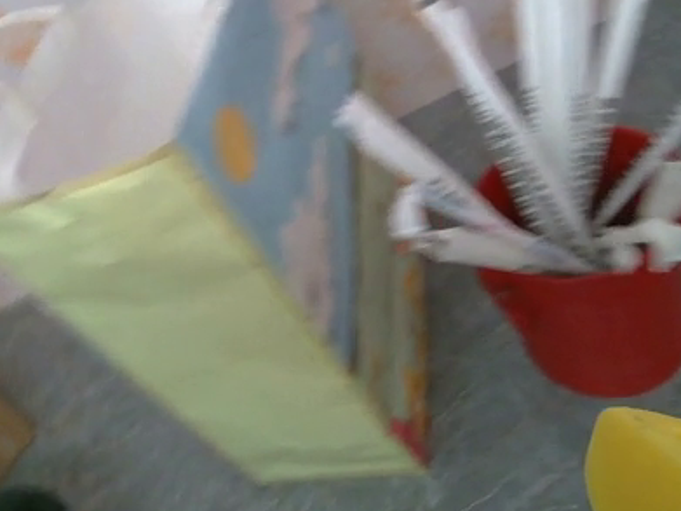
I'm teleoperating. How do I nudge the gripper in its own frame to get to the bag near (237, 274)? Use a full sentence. Using the gripper's own axes, the move from the fingertips to the bag near (237, 274) is 0.016 m to the left, 0.073 m down and 0.151 m forward.
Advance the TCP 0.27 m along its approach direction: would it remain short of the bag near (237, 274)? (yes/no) no
